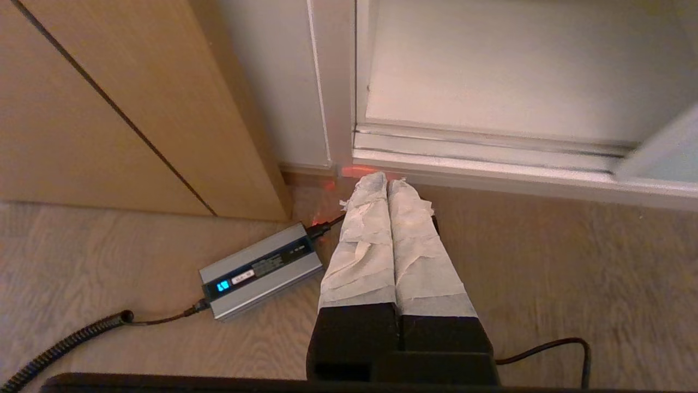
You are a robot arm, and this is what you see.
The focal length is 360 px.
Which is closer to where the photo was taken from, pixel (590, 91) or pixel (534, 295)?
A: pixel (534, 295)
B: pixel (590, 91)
A
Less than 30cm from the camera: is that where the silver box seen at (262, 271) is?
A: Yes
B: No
B
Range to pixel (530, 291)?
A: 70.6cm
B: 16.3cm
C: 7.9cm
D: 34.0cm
A
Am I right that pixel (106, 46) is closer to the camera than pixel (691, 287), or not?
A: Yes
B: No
A
